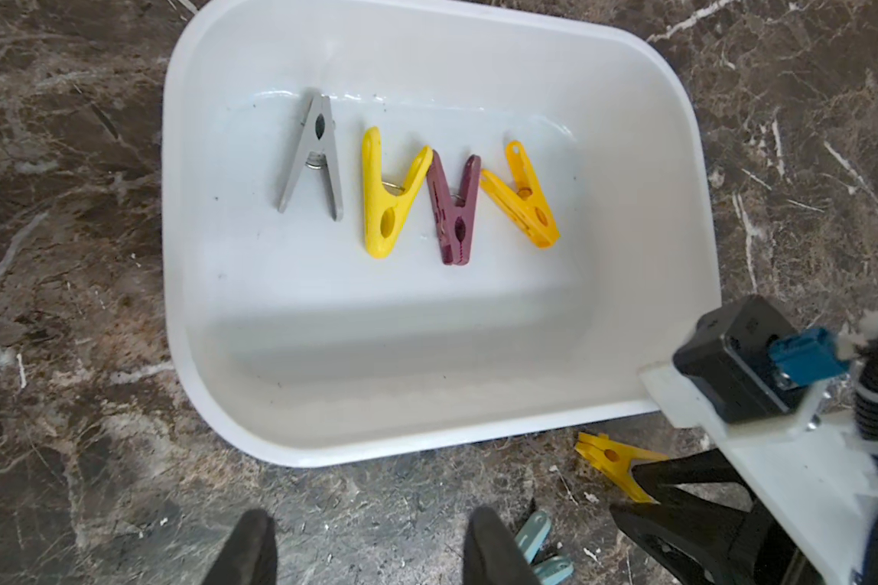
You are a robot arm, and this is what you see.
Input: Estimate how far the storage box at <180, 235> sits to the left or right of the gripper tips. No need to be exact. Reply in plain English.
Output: To be in line with the storage box at <180, 235>, the fingertips should slide 6 cm left.
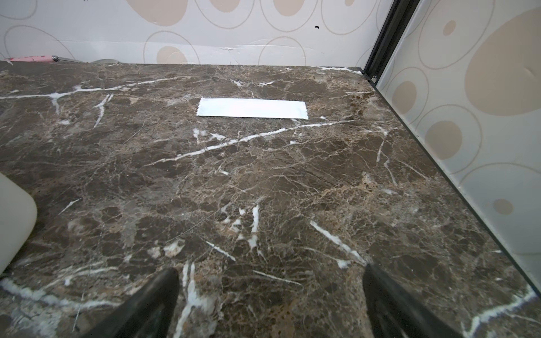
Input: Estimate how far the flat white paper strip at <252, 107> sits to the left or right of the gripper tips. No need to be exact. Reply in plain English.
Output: To be in line with the flat white paper strip at <252, 107>, the fingertips should slide 3 cm left.
